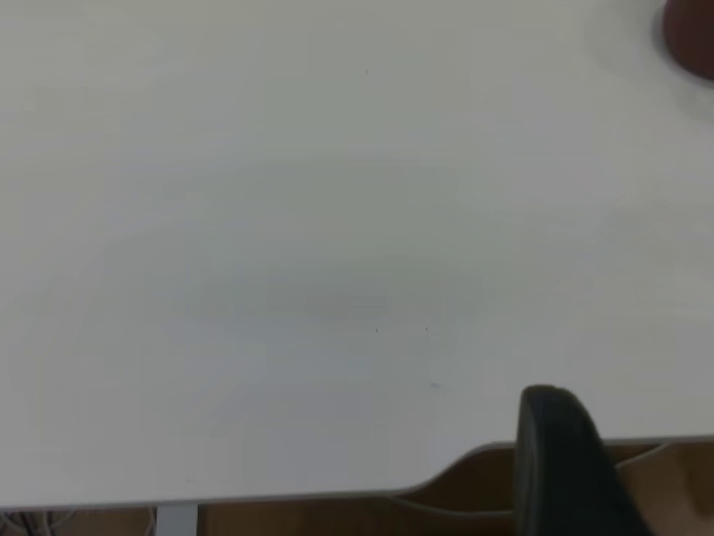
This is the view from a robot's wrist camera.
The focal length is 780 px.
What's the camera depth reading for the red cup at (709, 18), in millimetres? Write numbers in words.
five hundred thirty-eight millimetres

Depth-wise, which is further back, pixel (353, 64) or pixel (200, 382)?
pixel (353, 64)

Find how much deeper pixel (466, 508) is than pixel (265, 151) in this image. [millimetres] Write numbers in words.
seven hundred three millimetres

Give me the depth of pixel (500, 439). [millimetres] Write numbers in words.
four hundred seventy-three millimetres

